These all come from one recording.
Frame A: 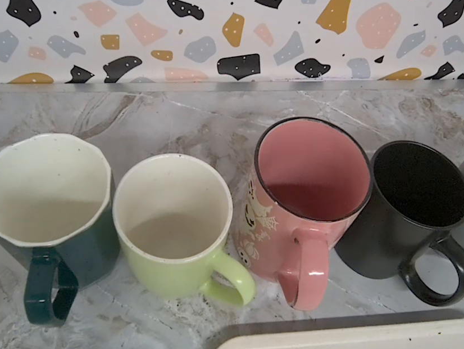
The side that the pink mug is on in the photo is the right.
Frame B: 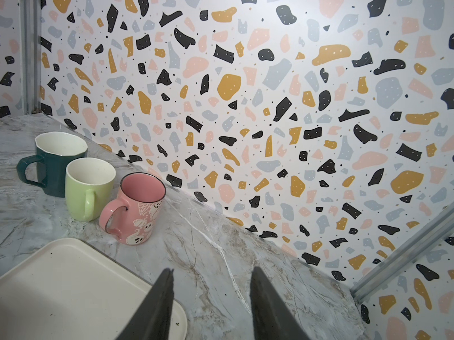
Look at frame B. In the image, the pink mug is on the left.
